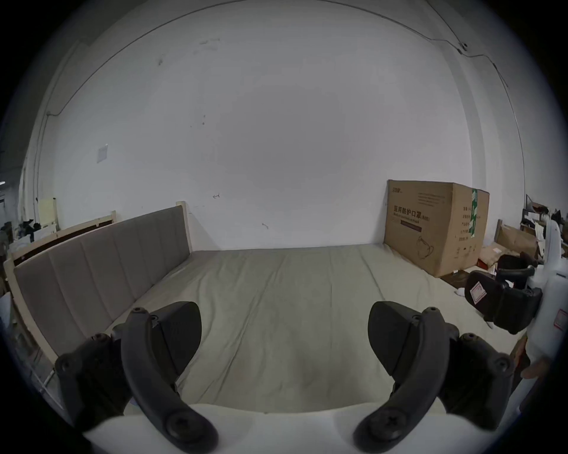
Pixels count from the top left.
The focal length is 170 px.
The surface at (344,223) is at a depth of 115.3 centimeters.
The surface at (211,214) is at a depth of 112.3 centimeters.
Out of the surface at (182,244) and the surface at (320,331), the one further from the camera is the surface at (182,244).
